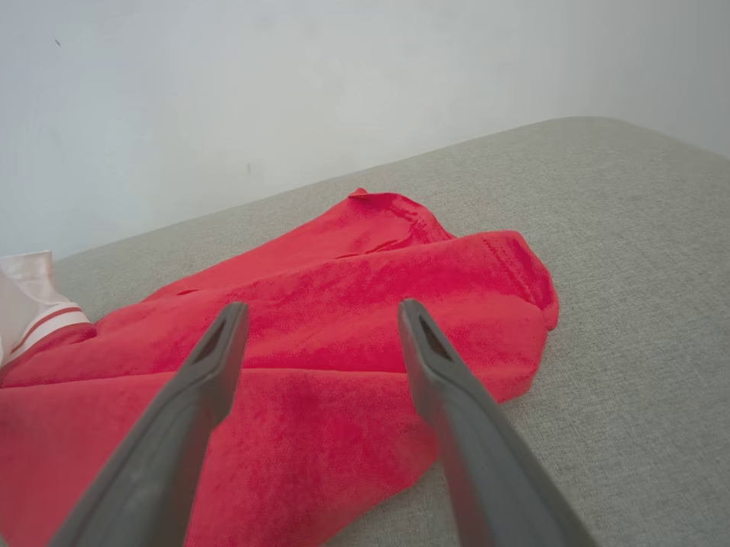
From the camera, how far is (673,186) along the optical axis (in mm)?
303

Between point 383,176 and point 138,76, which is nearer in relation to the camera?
point 383,176

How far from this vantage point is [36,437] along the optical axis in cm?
18.6

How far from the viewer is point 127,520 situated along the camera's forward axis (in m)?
0.050

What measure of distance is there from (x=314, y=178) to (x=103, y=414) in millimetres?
533

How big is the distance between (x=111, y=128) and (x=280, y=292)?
0.558m

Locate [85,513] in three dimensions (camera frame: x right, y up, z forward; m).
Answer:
(-0.042, -0.036, 0.049)

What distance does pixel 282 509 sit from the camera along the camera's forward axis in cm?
13.7

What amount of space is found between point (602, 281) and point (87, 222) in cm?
77.4

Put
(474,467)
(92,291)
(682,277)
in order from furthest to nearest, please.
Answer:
(92,291), (682,277), (474,467)

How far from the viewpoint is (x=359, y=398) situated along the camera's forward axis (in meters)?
0.160

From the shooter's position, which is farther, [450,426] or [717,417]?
[717,417]

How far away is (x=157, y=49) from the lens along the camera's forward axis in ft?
1.734

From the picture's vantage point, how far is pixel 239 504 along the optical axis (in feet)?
0.444

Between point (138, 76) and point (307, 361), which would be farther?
point (138, 76)

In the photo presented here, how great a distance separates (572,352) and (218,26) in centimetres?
59.5

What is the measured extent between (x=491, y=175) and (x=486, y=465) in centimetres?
34.7

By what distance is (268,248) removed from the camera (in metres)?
0.316

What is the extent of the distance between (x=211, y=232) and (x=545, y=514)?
1.314 ft

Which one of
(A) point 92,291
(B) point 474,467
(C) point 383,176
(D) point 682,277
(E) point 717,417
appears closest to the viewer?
(B) point 474,467

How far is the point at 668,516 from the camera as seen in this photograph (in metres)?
0.141

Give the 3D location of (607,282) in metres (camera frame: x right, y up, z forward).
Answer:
(0.145, -0.005, 0.231)

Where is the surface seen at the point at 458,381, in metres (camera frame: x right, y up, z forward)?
(0.020, -0.023, 0.080)
